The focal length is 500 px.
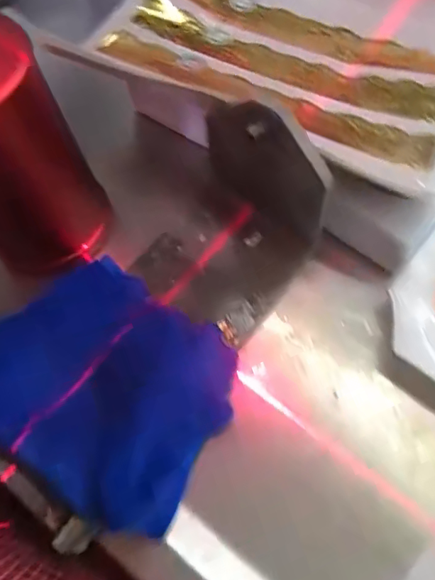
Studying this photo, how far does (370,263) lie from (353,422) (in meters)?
0.124

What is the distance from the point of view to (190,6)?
42.2cm

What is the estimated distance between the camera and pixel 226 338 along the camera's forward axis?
35.4 cm

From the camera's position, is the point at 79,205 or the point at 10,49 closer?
the point at 10,49

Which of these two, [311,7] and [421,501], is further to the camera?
[311,7]

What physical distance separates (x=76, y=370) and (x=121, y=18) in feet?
0.959

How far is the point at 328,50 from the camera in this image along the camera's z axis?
0.405 metres

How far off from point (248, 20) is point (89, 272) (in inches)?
10.29

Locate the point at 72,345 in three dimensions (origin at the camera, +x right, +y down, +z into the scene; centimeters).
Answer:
(-8.9, 3.3, 33.6)

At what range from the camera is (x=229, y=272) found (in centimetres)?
37.2

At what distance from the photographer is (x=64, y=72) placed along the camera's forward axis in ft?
1.325

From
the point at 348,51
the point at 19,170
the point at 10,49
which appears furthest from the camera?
the point at 348,51

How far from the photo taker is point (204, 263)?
374 millimetres

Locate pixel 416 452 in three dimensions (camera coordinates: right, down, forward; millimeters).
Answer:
(131, 105, 329)

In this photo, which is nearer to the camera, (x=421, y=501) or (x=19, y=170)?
(x=421, y=501)

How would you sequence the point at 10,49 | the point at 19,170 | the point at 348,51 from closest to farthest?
the point at 10,49
the point at 19,170
the point at 348,51

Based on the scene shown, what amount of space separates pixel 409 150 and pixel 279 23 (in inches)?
6.75

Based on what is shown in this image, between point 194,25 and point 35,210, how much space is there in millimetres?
204

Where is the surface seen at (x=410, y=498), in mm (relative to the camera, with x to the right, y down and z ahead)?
(124, 131, 323)

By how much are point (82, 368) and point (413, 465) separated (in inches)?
8.67

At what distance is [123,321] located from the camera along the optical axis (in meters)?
0.339

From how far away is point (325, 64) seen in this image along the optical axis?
39.7 cm

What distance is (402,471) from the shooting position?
0.328 meters
